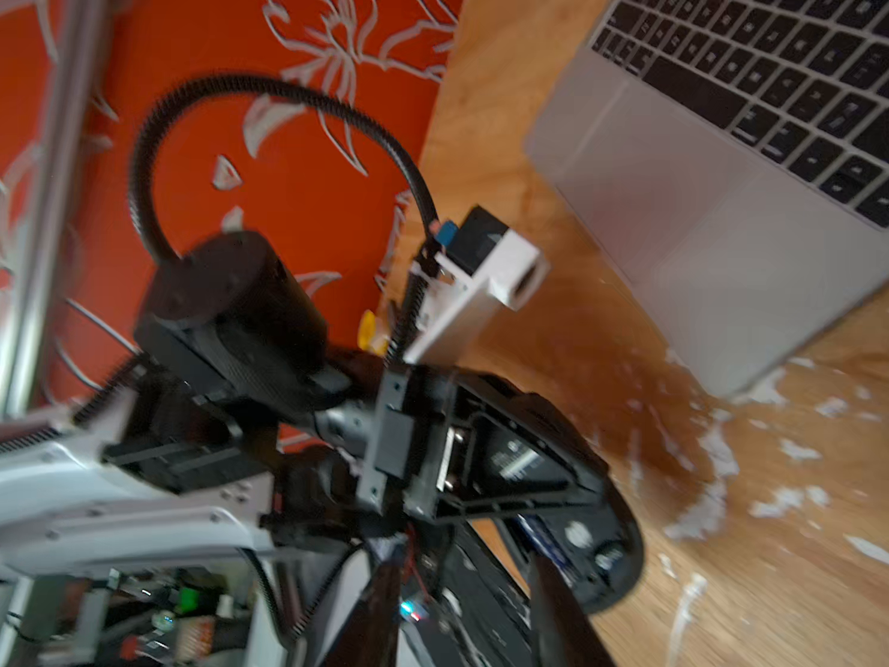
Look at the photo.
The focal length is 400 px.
(1) how far ahead along the gripper direction is the slim silver-grey laptop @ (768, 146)
Tell me briefly.
Solution: About 171 mm.
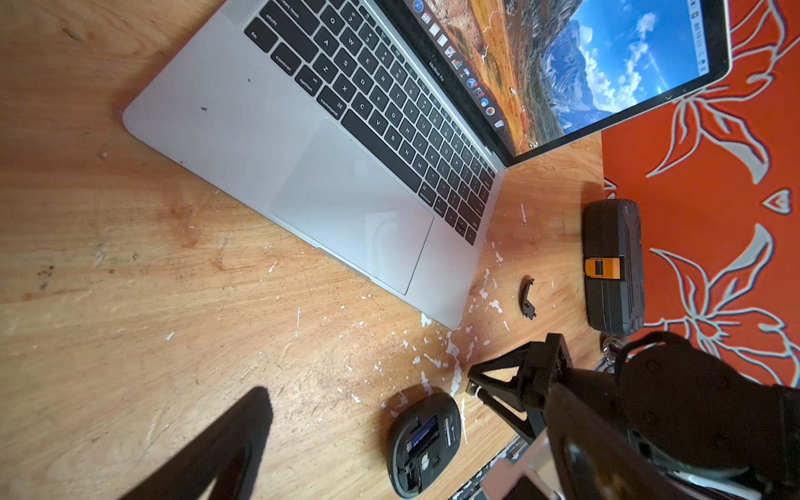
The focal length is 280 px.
(2) how far ahead along the gripper direction is the slim silver-grey laptop
Tell me briefly.
Solution: About 199 mm.
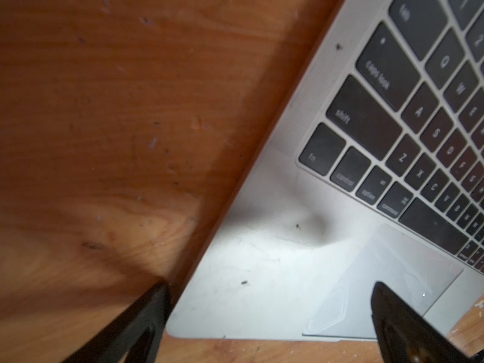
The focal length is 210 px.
(3) how far ahead along the gripper direction is the slim silver-grey laptop
Tell me briefly.
Solution: About 31 mm.
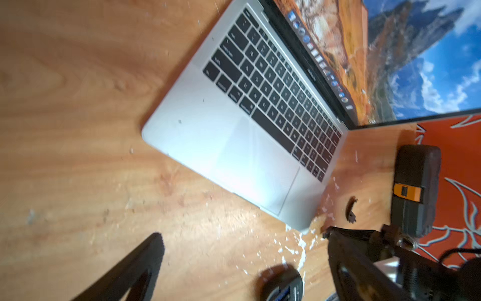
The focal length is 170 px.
(4) how far ahead along the gripper direction is the slim silver-grey laptop
Tell me briefly.
Solution: About 210 mm.
